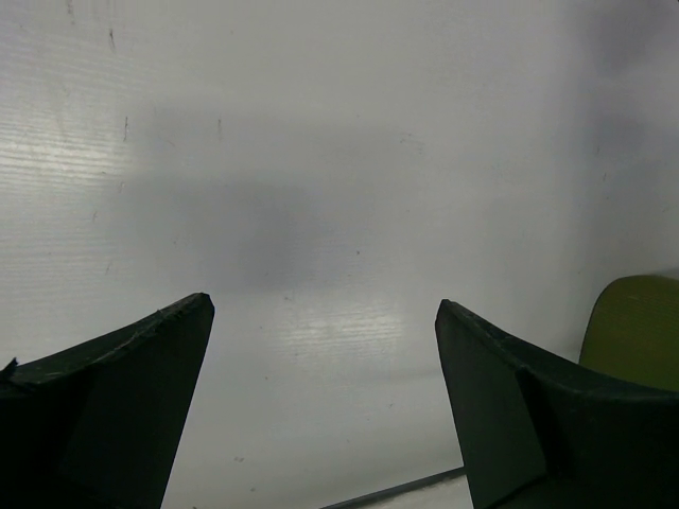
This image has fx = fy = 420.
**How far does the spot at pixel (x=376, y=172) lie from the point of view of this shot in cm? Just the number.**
37.4

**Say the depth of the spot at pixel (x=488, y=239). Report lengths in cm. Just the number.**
44.8

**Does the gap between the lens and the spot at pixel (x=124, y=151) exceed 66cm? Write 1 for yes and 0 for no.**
0

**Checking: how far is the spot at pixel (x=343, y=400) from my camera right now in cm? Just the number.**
41.8

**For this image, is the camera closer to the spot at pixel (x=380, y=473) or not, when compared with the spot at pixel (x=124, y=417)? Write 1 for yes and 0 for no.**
0

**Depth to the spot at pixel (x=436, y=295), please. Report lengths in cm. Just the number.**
43.7

